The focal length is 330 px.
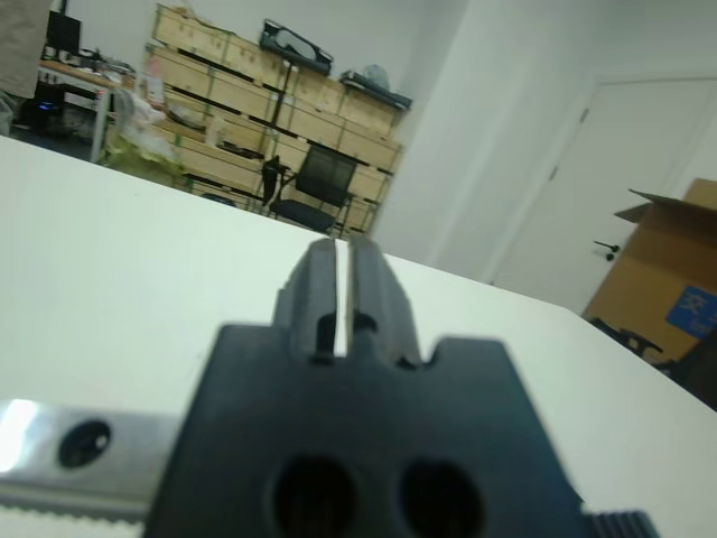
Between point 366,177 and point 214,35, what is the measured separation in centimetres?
125.3

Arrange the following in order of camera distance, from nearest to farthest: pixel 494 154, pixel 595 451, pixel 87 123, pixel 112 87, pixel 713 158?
1. pixel 595 451
2. pixel 713 158
3. pixel 112 87
4. pixel 494 154
5. pixel 87 123

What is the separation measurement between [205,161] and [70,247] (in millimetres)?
1830

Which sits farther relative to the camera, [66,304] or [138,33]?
[138,33]

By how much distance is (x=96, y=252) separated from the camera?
320 mm

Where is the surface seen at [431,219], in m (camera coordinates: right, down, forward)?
(0.625, -0.351, 2.230)

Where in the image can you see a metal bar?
[66,444]

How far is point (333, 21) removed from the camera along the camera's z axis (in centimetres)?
233.7

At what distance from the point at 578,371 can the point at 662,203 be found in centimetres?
146.6

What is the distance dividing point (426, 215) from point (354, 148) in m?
0.646

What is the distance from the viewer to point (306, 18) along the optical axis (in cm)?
230.6

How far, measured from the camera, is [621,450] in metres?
0.325

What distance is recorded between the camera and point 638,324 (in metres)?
1.410

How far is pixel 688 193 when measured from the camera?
1373 millimetres

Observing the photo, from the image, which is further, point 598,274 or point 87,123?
point 87,123

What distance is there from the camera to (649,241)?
4.874ft

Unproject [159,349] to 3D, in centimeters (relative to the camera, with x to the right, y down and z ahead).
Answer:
(-12.8, 5.6, 23.6)

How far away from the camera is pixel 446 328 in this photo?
0.439 meters
